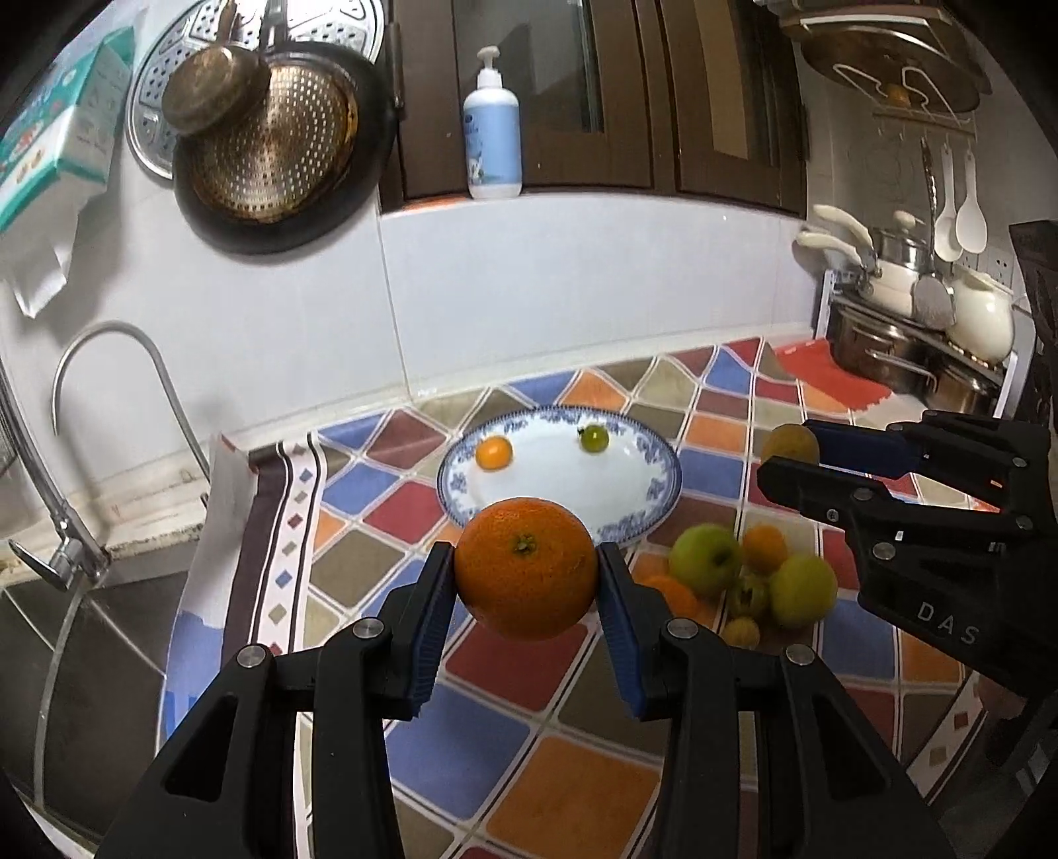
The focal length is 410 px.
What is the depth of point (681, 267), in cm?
47.9
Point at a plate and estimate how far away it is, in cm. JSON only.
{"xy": [622, 490], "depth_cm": 34.9}
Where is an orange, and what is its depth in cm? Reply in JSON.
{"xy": [527, 565], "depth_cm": 9.1}
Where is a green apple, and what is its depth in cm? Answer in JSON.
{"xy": [707, 553], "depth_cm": 23.2}
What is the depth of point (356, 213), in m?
0.327
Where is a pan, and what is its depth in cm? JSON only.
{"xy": [270, 183], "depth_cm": 24.6}
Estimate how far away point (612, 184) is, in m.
0.454
